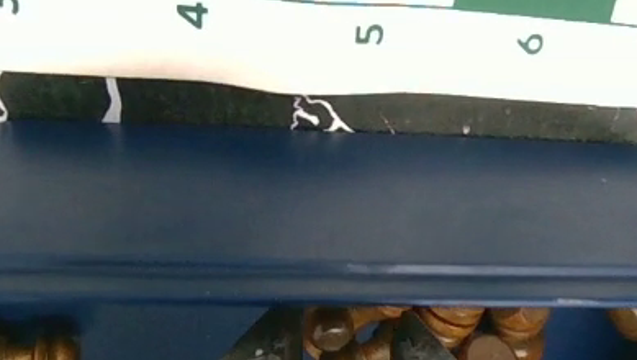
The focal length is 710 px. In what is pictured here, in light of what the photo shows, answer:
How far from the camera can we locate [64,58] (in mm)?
152

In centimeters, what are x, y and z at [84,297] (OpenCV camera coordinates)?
(-3.7, 1.9, 11.3)

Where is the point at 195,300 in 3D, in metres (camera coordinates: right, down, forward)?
(-0.020, 0.020, 0.114)

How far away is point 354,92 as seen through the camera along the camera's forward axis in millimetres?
160

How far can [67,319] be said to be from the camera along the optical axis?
0.184 m

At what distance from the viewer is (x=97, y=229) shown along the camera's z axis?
0.406 feet

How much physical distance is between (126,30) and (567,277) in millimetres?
100

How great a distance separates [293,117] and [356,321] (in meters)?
0.052

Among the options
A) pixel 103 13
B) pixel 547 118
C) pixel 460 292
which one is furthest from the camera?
pixel 547 118

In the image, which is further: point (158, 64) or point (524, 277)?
point (158, 64)

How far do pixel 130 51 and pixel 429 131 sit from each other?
0.228 ft

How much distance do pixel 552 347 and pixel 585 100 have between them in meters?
0.079

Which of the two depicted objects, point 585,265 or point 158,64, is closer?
point 585,265

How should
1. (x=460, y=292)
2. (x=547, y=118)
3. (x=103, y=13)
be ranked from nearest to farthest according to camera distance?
(x=460, y=292), (x=103, y=13), (x=547, y=118)

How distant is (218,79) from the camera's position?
0.157 meters

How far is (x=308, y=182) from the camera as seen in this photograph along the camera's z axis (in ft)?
0.476

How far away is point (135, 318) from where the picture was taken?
0.610 ft

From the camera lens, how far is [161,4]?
0.148m

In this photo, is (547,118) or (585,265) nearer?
(585,265)

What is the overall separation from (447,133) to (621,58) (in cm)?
4.3

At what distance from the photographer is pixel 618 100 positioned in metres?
0.168

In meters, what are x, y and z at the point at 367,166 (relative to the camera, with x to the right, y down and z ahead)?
(0.011, -0.003, 0.153)
